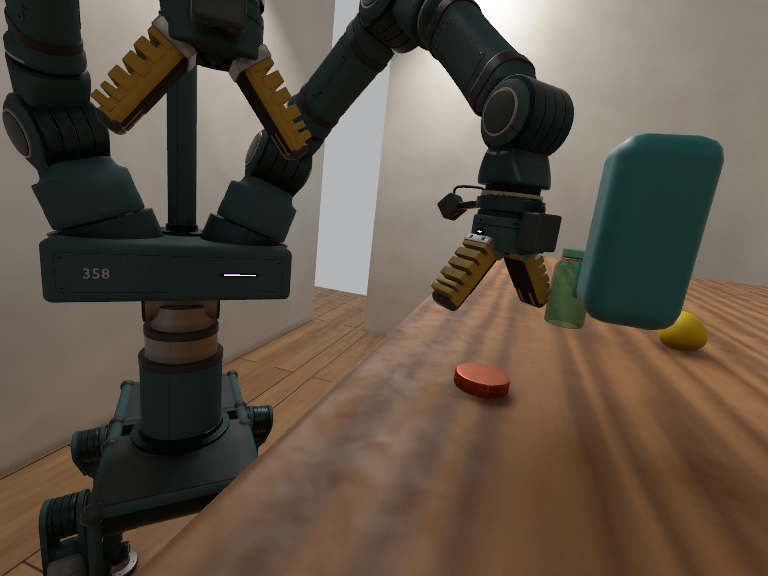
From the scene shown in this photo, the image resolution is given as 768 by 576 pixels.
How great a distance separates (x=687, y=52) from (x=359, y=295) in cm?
328.8

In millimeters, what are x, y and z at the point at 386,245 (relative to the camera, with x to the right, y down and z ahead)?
(19, -328, 2976)

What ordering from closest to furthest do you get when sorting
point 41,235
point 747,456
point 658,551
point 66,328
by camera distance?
point 658,551
point 747,456
point 41,235
point 66,328

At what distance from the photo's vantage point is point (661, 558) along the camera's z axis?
0.223 metres

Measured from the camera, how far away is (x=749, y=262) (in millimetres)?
2294

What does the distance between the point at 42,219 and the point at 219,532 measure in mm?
1571

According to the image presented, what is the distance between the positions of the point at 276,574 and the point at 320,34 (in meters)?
3.218

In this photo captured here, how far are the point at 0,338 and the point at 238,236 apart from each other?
112.6 cm

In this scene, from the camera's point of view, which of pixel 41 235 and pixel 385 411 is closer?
pixel 385 411

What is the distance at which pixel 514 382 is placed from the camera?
440 millimetres

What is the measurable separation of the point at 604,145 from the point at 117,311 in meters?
2.808

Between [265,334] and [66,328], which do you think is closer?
[66,328]

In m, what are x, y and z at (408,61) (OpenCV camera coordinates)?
(0.171, -1.583, 2.697)

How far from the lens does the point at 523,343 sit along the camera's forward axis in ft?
1.907

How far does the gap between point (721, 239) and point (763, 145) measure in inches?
21.48

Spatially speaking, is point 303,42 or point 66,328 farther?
point 303,42

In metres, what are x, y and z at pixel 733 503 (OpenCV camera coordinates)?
(0.251, 0.155, 0.277)

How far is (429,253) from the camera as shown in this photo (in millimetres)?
2882

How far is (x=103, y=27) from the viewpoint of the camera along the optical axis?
1383 mm

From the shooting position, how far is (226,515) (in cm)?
21.9

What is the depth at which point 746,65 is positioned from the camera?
7.047ft

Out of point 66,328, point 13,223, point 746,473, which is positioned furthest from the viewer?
point 66,328

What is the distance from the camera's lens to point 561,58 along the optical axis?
241.3 centimetres
